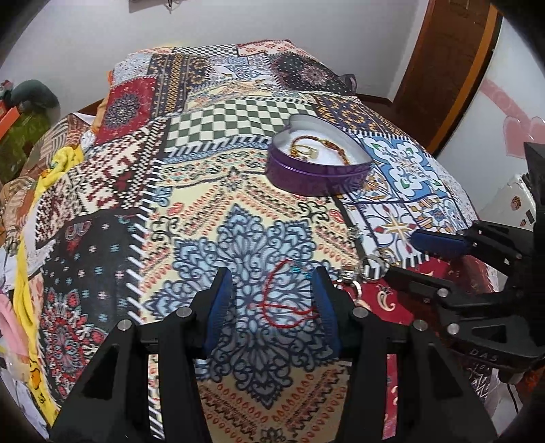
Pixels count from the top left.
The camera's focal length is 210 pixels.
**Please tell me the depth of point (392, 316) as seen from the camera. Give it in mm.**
117 millimetres

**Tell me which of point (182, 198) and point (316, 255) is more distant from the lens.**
point (182, 198)

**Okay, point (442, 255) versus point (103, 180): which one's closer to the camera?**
point (442, 255)

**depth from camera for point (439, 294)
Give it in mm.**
88 millimetres

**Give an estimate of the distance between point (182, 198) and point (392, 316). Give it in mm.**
193 millimetres

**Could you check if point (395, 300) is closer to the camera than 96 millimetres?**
no

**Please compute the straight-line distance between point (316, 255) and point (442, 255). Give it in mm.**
114 millimetres

